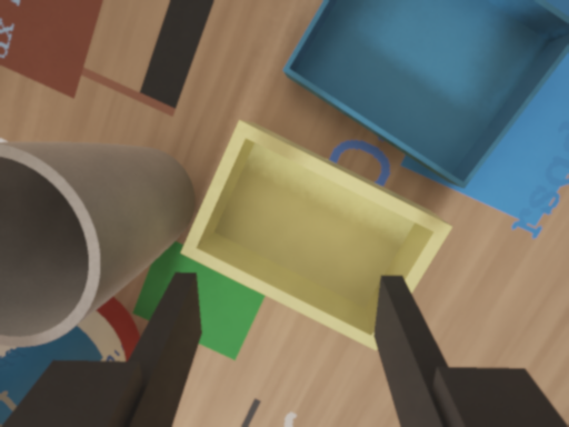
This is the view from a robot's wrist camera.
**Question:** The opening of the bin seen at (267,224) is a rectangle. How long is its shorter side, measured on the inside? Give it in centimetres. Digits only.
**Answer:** 4.5

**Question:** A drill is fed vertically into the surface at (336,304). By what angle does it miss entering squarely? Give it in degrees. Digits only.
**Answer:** 90

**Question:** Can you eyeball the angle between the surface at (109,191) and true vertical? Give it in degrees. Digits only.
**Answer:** 1

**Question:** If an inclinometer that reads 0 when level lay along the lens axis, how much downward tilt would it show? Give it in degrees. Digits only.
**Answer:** 77

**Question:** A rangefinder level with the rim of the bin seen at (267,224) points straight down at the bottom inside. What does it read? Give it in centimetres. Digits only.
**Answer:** 2.4

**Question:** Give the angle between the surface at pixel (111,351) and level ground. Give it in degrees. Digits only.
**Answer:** 90

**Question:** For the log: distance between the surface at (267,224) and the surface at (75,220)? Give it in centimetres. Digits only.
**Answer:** 7.7

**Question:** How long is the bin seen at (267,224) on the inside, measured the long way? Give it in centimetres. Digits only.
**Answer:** 7.3

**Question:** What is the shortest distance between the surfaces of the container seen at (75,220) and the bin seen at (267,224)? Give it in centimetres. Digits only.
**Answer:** 0.6

